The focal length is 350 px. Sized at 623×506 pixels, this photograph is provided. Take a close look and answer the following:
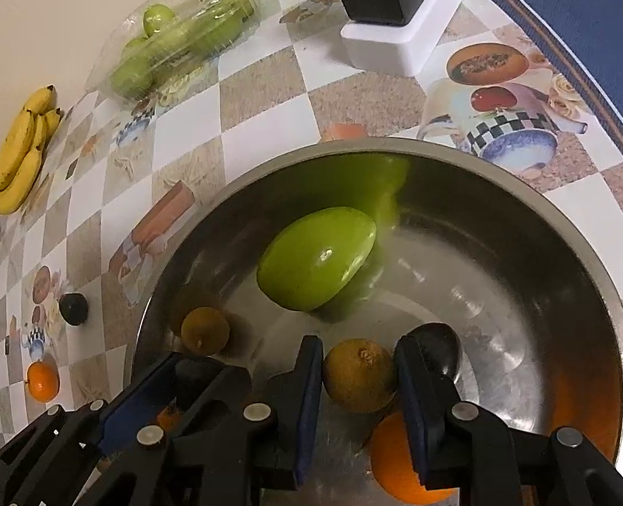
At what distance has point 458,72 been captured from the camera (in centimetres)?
17.3

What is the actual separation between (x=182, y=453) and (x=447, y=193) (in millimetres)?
132

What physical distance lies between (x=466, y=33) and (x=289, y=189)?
15.8 centimetres

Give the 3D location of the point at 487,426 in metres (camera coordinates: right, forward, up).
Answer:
(0.039, 0.066, -0.040)

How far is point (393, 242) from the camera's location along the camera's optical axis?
6.20 inches

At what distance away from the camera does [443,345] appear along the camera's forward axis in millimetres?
120

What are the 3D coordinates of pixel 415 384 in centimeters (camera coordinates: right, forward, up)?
(2.8, 8.7, -3.6)

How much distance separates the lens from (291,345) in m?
0.164

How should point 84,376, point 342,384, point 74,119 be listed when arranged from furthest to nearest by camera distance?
point 74,119
point 84,376
point 342,384

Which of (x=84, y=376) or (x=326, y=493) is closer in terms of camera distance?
(x=326, y=493)

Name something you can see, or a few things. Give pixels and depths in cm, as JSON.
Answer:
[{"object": "brown round fruit", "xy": [360, 376], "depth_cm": 10.5}]

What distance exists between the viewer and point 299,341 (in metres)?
0.163

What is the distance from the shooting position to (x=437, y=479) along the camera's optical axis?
0.062m

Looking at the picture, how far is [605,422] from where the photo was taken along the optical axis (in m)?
0.081

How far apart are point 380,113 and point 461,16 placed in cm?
10.6

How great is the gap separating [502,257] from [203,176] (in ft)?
0.609

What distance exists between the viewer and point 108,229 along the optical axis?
0.252 m

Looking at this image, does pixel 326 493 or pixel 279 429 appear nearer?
pixel 279 429
